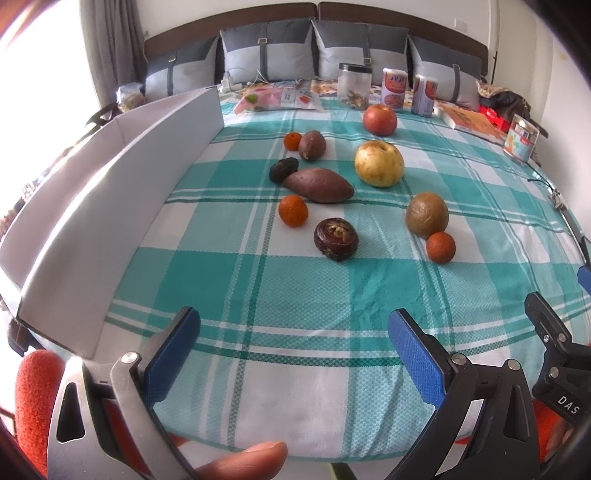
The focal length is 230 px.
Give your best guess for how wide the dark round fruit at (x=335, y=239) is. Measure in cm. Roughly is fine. 4
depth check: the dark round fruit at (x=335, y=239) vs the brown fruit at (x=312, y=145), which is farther brown fruit
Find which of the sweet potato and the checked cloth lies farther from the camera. sweet potato
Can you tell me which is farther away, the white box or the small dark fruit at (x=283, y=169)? small dark fruit
